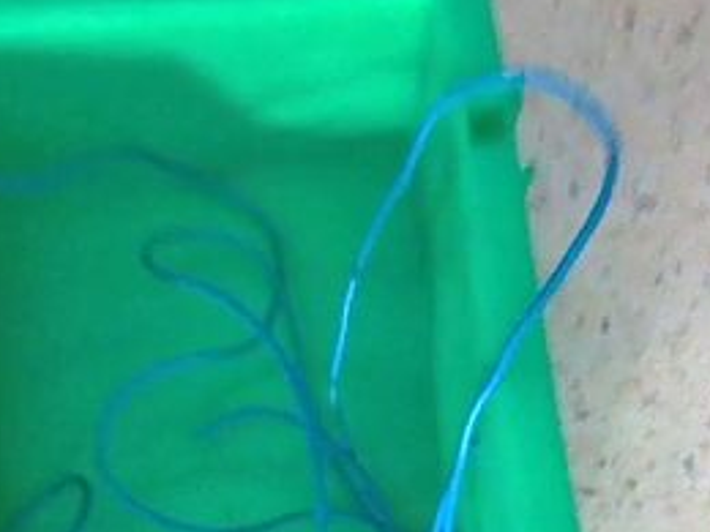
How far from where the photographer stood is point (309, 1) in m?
0.187

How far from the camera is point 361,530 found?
0.233 metres

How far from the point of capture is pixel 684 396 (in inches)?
9.57

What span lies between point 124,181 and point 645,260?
0.404 ft

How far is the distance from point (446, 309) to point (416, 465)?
1.73 inches

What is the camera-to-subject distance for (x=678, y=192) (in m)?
0.257

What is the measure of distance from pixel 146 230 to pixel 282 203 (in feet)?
0.105

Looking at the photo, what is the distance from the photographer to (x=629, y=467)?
23.9 cm

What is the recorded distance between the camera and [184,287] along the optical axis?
249 millimetres

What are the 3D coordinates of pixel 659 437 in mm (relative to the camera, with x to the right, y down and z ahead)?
(70, 40, 241)

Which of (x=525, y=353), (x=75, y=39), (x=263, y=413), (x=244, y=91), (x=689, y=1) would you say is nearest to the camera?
(x=525, y=353)

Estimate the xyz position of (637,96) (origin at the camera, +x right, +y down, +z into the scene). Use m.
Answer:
(0.071, -0.042, 0.264)

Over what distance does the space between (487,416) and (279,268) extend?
0.292 feet

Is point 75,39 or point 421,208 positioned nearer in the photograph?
point 75,39

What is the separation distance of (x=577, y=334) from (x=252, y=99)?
9.3 cm

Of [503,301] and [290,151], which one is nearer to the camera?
[503,301]

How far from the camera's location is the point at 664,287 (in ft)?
0.822

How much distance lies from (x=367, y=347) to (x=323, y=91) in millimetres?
61

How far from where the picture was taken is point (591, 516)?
0.236m

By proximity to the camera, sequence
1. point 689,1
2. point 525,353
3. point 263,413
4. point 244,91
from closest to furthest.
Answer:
point 525,353
point 244,91
point 263,413
point 689,1

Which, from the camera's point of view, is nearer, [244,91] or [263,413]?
[244,91]

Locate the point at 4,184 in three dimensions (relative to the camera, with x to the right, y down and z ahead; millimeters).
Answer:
(-77, -18, 242)

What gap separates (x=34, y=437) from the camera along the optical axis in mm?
239
